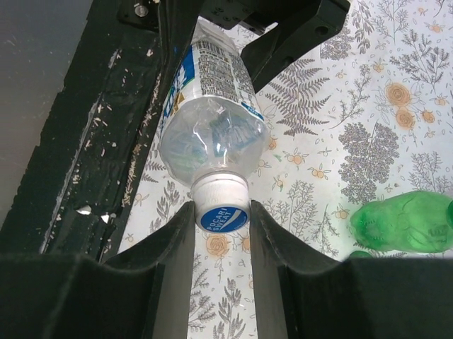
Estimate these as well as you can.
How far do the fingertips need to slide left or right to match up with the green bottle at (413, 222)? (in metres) Right: 0.175m
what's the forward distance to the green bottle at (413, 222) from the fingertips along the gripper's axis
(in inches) Around 1.9in
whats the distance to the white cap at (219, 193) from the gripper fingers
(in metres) Around 0.015m
